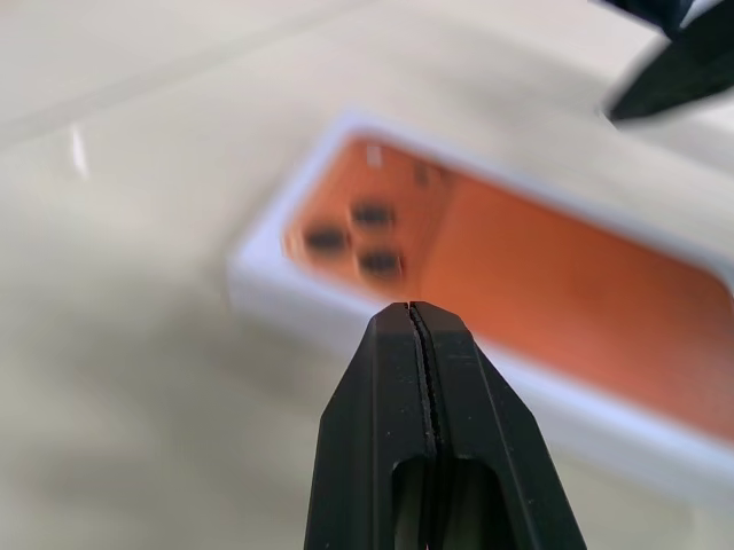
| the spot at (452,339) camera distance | 7 cm |
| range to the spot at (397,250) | 15 cm |
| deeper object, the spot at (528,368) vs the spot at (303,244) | the spot at (303,244) |
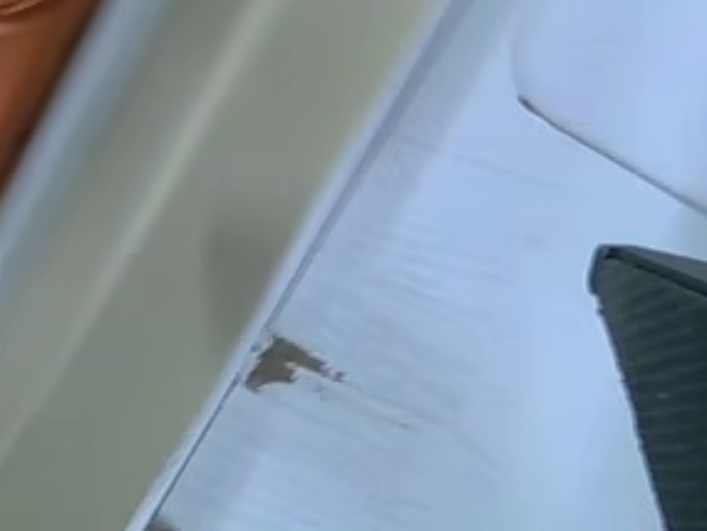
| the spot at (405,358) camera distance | 15 cm |
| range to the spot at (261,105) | 15 cm |
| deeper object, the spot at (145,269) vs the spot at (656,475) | the spot at (145,269) |
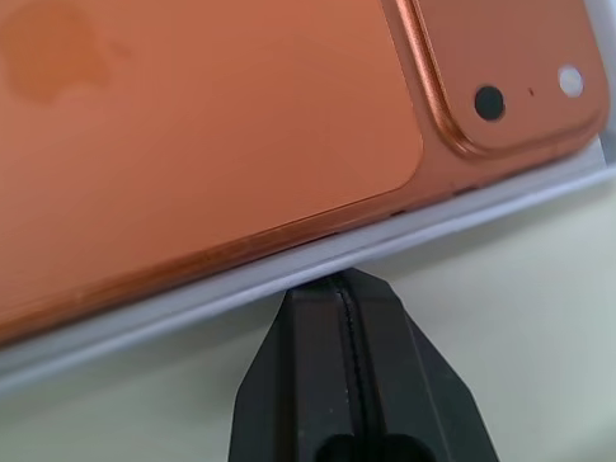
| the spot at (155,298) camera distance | 7 cm |
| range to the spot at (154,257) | 7 cm |
